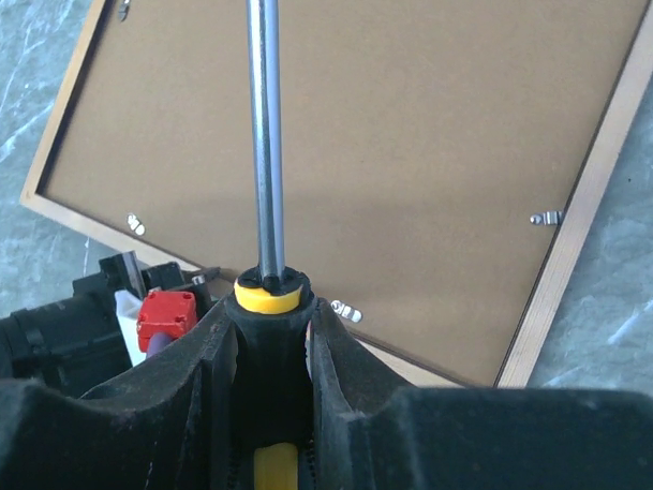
The depth of pixel <144, 144> is 15.3 in.
Pixel <462, 234> sits 12.8 in from the camera.
The distance between the lens and pixel <298, 370> is 4.6 in.
From the lens, pixel <216, 266> is about 14.2 in away.
Pixel <260, 222> is at a depth of 4.4 in.
